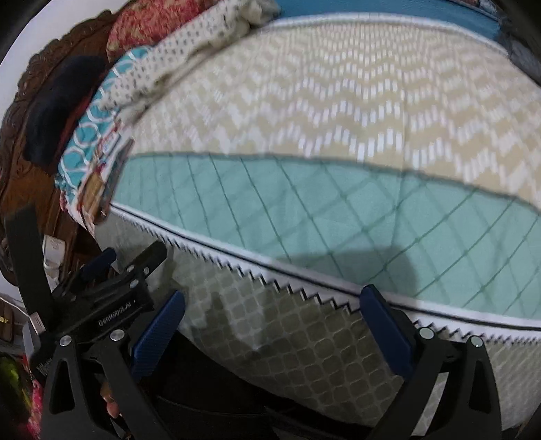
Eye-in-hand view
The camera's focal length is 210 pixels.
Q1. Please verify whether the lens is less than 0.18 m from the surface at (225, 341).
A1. yep

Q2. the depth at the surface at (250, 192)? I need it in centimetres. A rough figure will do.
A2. 17 cm

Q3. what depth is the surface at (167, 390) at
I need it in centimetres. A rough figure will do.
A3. 16 cm

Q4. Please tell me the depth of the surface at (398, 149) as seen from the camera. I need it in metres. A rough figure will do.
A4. 0.12 m

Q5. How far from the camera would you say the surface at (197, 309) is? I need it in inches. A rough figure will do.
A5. 6 in

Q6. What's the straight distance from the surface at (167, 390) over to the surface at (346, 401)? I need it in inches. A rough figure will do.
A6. 8 in

